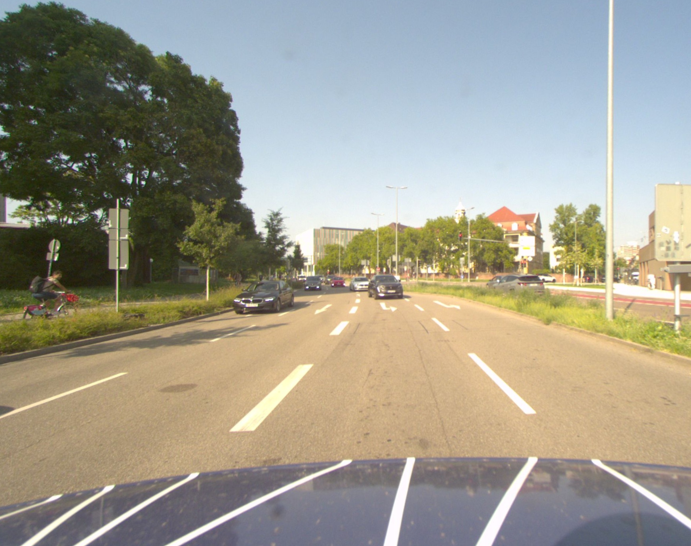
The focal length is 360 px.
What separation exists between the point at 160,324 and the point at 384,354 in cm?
888

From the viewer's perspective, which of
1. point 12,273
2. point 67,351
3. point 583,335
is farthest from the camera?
point 12,273

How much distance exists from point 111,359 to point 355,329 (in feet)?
19.5

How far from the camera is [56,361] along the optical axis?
9.06 metres

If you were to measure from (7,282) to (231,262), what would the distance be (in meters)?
34.8

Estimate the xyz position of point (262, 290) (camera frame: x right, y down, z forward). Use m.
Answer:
(-3.94, 0.86, 19.11)

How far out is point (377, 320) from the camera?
13547 millimetres

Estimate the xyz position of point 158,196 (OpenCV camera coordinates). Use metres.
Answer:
(-12.28, -5.13, 27.47)

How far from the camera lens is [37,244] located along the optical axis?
3431 centimetres

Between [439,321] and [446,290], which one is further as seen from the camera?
[446,290]

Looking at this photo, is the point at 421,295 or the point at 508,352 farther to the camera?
the point at 421,295

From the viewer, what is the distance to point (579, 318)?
8607 mm

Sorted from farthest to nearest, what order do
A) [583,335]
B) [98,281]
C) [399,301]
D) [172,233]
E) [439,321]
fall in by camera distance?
1. [98,281]
2. [172,233]
3. [399,301]
4. [439,321]
5. [583,335]

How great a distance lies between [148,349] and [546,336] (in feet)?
33.0

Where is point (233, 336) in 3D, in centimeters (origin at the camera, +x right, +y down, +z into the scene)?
(-316, 189, 1140)

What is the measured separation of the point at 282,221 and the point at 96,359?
2170 cm

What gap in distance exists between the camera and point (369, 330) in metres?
11.0

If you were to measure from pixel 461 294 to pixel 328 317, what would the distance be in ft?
30.8

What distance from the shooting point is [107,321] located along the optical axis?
39.6ft

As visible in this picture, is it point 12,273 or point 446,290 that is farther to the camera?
point 12,273

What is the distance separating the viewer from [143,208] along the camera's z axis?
24405 millimetres

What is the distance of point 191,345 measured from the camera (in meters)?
10.2

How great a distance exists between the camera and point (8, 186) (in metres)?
29.1
